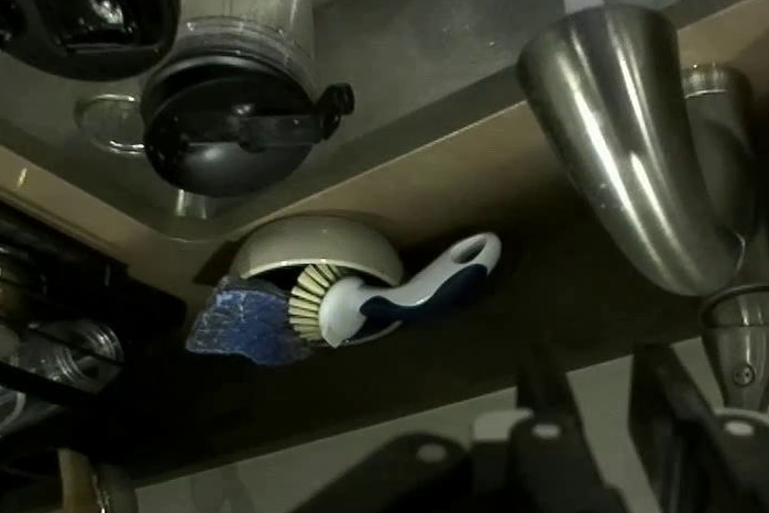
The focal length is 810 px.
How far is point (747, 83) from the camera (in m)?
0.46
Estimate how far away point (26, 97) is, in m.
0.48
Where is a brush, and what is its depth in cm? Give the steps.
Location: (336, 303)
Edge pixels: (288, 312), (487, 275)
Size in the image = sqrt((487 - 288)^2 + (312 - 275)^2) = 202 px
Actual size: about 14.3 cm
Depth = focal length * actual size / size in the image = 810 * 14.3 / 202 = 57.3 cm
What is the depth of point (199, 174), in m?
0.48
